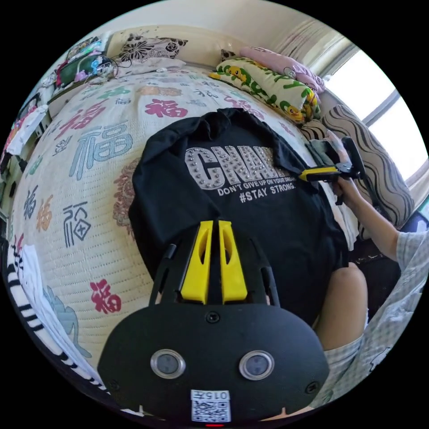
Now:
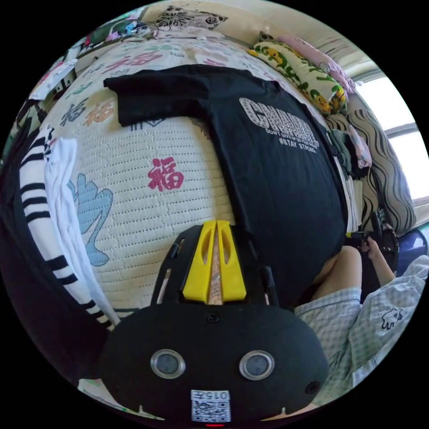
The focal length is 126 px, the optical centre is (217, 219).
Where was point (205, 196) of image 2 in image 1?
hidden
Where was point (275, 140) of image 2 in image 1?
[232, 200]
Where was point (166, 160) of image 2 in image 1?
[101, 279]
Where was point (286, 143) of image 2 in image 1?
[250, 197]
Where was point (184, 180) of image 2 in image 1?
[122, 298]
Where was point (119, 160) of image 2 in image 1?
[67, 277]
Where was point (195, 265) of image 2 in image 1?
moved
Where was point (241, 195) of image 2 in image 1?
hidden
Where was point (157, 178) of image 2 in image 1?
[99, 298]
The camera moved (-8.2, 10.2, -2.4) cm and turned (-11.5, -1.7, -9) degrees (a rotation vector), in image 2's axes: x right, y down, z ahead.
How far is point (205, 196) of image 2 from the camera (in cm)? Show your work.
Same point in image 1: hidden, so can't triangulate
Depth by eye ≈ 16.0 cm
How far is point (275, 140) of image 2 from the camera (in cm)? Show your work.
Same point in image 1: (232, 200)
Lens distortion: too large to triangulate
Depth by eye ≈ 21.5 cm
